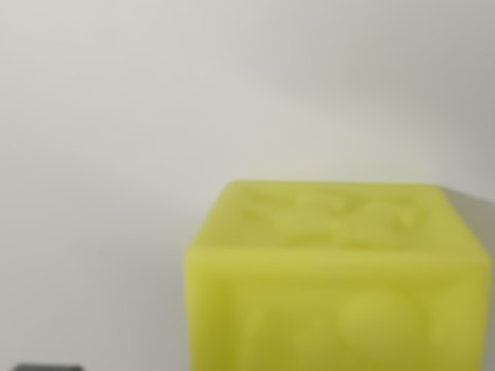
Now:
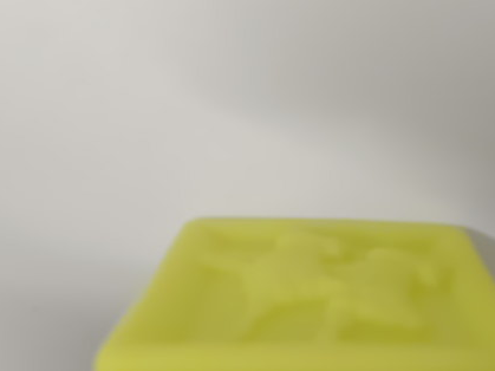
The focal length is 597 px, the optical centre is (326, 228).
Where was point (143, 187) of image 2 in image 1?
[187, 156]
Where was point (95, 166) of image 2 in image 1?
[150, 140]
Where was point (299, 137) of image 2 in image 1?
[307, 117]
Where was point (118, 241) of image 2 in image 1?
[167, 199]
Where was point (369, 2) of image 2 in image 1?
[359, 15]
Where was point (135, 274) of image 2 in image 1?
[179, 225]
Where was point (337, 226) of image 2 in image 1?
[335, 185]
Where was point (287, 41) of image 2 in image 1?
[298, 44]
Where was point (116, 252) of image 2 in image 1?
[165, 207]
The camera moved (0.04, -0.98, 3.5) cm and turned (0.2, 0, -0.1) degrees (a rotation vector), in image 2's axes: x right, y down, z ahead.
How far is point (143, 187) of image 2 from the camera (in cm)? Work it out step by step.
In image 1: (187, 156)
Lens distortion: small
Without the rotation = (187, 156) rotated by (-0.2, 0, 0.1) degrees = (187, 158)
Parallax in x = 187 - 143 = 44 px
Pixels from centre = 187 - 326 = -139 px
Depth = (focal length · move right - pixels from centre · move ahead) / parallax = (597 · 0.04 - (-139) · 3.5) / 44 = (23.88 - (-486.5)) / 44 = 510.38 / 44 = 11.6 cm
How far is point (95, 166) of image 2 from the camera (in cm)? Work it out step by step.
In image 1: (150, 140)
Lens distortion: small
Without the rotation = (150, 140) rotated by (-0.2, 0, 0.1) degrees = (150, 142)
Parallax in x = 150 - 95 = 55 px
Pixels from centre = 150 - 326 = -176 px
Depth = (focal length · move right - pixels from centre · move ahead) / parallax = (597 · 0.04 - (-176) · 3.5) / 55 = (23.88 - (-616)) / 55 = 639.88 / 55 = 11.6 cm
